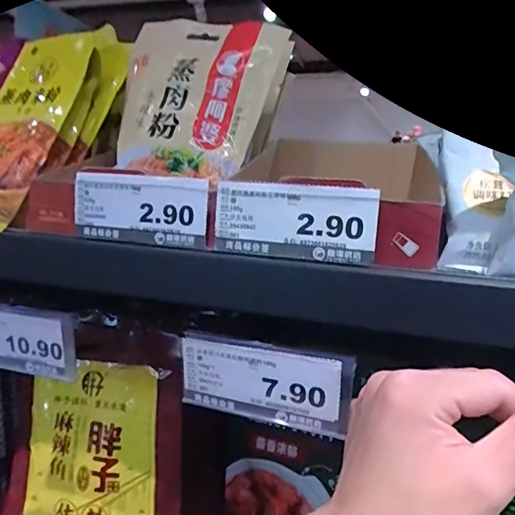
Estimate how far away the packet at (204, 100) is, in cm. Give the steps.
Opposite edges: (118, 167), (290, 33)
Real size ≈ 16.9 cm
Size in the image = sqrt((290 - 118)^2 + (167 - 33)^2) = 218 px
Focal length ≈ 470 px
Distance = focal length * real size / size in the image = 470 * 16.9 / 218 = 36.4 cm
